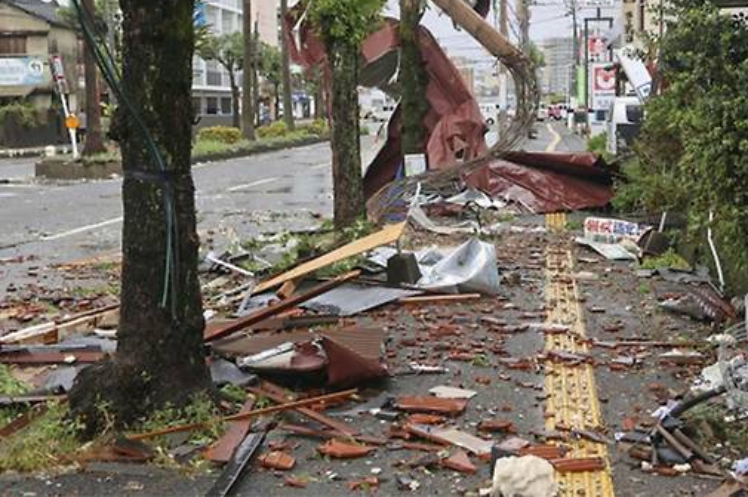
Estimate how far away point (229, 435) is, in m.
5.836
